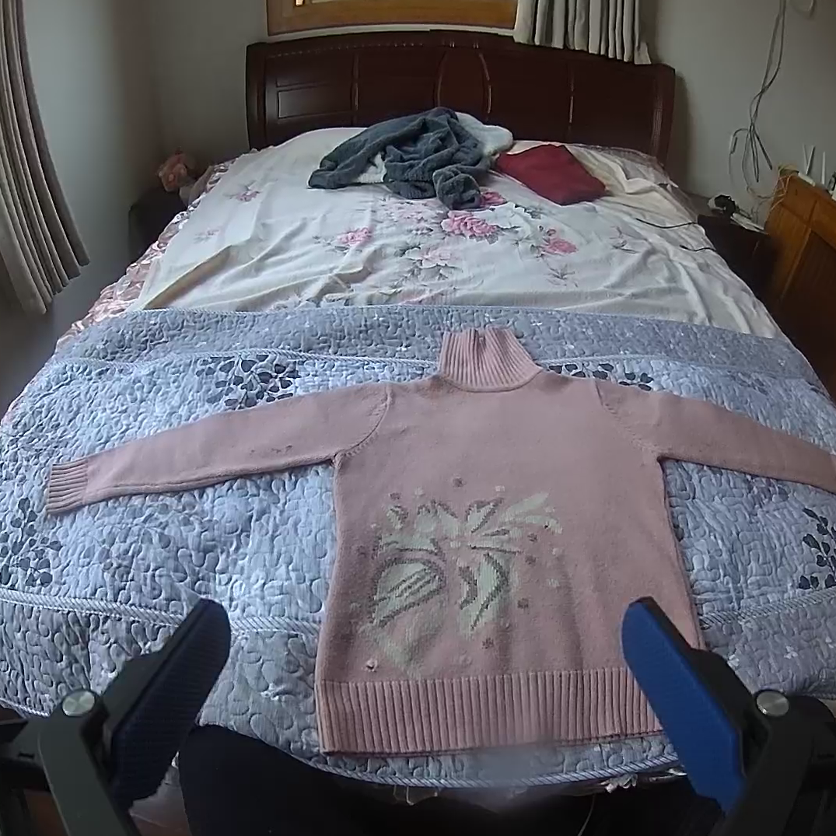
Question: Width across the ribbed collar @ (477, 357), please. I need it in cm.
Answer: 15.8 centimeters.

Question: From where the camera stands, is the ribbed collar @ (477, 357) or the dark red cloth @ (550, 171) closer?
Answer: The ribbed collar.

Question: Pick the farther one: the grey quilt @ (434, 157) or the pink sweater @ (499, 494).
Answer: The grey quilt.

